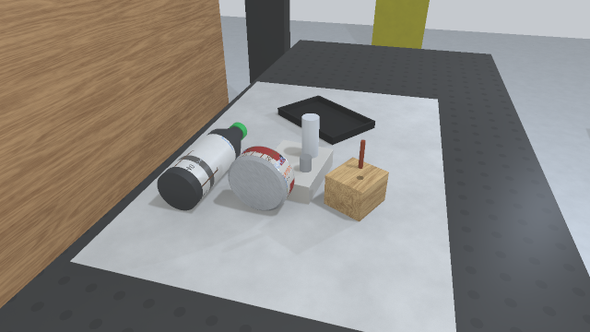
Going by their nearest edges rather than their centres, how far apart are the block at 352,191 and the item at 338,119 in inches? ~4.8 inches
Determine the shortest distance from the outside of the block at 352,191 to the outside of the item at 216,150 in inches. ~6.0 inches
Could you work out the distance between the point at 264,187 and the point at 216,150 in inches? ~4.2 inches
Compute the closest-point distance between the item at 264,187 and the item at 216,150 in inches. ~1.1 inches
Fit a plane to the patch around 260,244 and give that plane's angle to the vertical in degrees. ~90 degrees
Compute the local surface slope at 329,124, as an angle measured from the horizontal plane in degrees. ~0 degrees
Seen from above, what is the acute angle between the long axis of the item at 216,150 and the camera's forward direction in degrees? ~19 degrees
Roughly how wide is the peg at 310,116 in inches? ~1.0 inches
